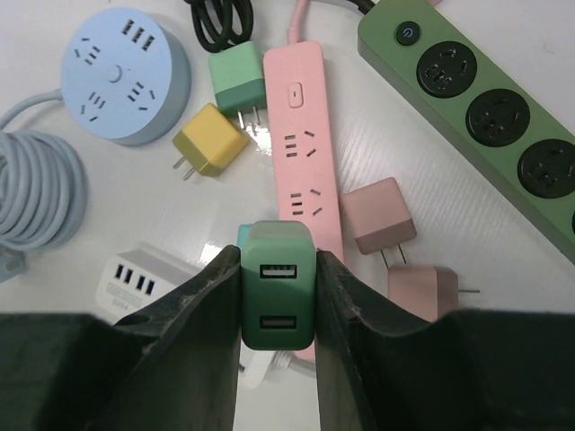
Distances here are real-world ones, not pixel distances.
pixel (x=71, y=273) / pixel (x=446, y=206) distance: 13.3 inches.
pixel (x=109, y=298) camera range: 11.4 inches.
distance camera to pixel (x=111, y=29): 11.3 inches.
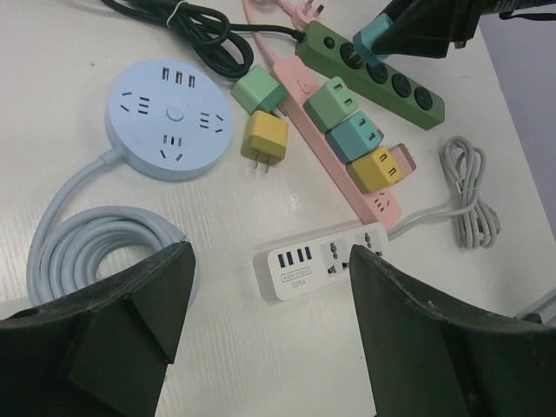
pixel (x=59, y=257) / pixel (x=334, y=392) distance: 11.1 inches.
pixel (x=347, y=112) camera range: 13.4 inches.
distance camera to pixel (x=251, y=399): 12.0 inches.
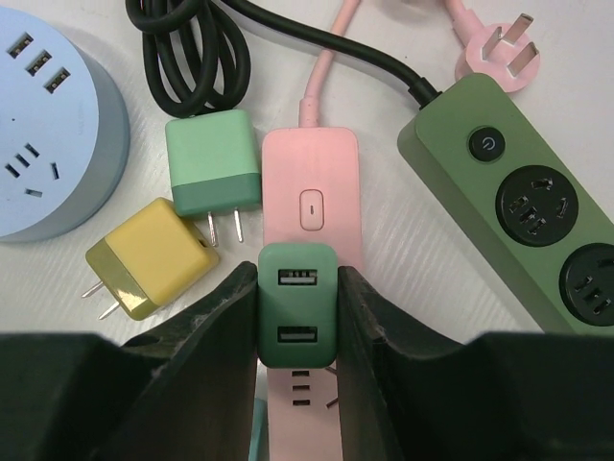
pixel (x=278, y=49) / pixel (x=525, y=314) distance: 7.5 inches.
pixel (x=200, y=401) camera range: 2.6 inches.
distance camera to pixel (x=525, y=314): 7.6 inches.
